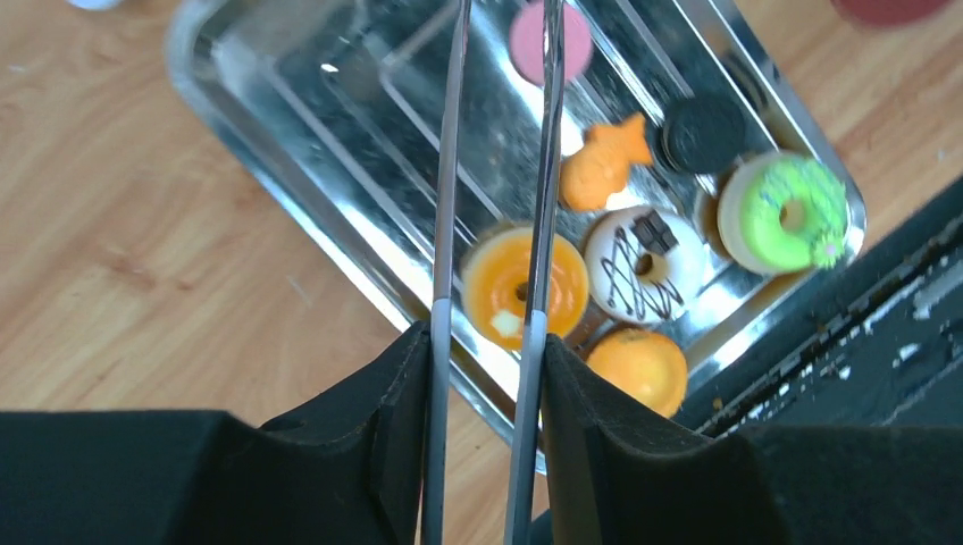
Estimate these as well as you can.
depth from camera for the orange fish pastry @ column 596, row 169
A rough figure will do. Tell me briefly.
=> In camera coordinates, the orange fish pastry @ column 596, row 169 has a depth of 27 cm.
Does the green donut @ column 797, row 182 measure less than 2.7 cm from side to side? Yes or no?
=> no
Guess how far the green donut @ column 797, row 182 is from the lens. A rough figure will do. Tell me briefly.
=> Looking through the camera, the green donut @ column 797, row 182 is about 26 cm away.
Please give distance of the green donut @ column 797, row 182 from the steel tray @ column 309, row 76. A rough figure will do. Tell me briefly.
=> Straight-line distance, the green donut @ column 797, row 182 to the steel tray @ column 309, row 76: 27 cm.
